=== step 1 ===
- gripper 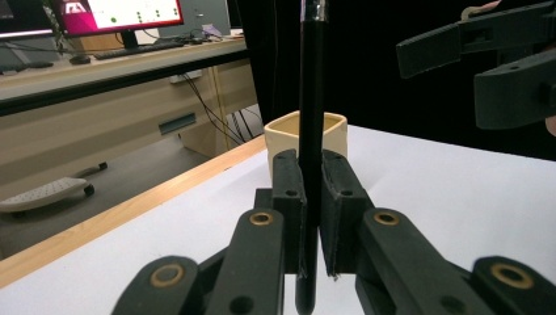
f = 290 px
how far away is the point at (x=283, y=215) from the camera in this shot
0.069m
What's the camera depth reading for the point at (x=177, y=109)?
1.488m
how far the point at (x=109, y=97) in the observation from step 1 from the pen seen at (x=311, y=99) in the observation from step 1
1.417m
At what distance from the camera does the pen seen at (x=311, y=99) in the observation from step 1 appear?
0.081m
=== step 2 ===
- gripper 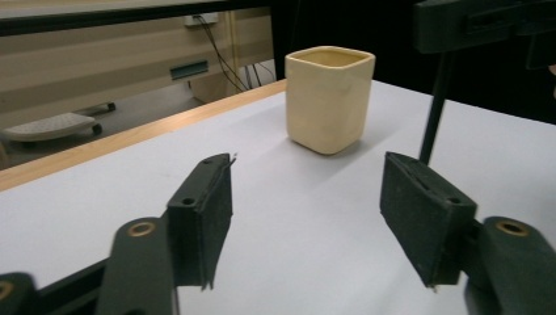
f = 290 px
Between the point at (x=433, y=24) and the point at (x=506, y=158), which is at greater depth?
The point at (x=506, y=158)
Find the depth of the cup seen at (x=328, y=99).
0.302m
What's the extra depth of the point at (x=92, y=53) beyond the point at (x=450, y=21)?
1.030m
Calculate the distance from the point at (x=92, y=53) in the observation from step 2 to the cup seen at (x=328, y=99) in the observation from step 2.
1.254m
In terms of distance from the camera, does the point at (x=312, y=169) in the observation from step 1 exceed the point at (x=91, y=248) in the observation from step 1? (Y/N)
N
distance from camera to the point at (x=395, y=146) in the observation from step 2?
0.365m
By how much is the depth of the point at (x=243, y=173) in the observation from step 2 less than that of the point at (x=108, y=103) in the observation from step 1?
0.929m
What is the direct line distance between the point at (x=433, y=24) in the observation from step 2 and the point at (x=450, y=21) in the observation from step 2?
0.008m
